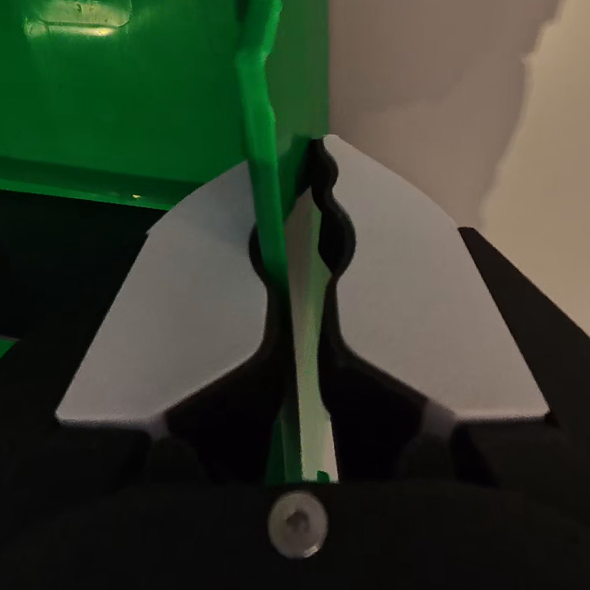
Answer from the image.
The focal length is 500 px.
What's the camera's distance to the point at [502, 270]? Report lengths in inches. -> 3.4 inches
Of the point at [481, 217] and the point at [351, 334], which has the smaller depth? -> the point at [351, 334]
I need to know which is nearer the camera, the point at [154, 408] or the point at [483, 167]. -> the point at [154, 408]
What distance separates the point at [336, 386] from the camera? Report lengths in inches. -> 3.0 inches
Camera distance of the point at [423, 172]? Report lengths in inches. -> 7.1 inches
